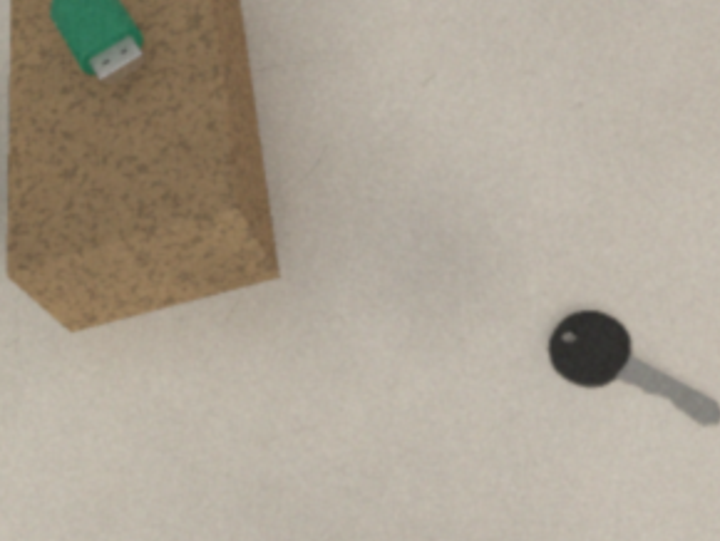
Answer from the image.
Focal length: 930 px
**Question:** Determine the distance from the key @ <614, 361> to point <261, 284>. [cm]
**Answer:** 10.6

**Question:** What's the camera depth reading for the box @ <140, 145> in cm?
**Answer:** 26.8

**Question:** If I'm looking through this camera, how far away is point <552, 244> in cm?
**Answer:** 26.5

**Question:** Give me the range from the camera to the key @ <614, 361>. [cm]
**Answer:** 24.1

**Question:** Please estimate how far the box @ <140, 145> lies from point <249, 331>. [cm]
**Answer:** 6.1

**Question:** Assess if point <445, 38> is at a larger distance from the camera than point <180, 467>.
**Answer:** yes

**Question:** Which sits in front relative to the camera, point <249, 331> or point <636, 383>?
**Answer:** point <636, 383>

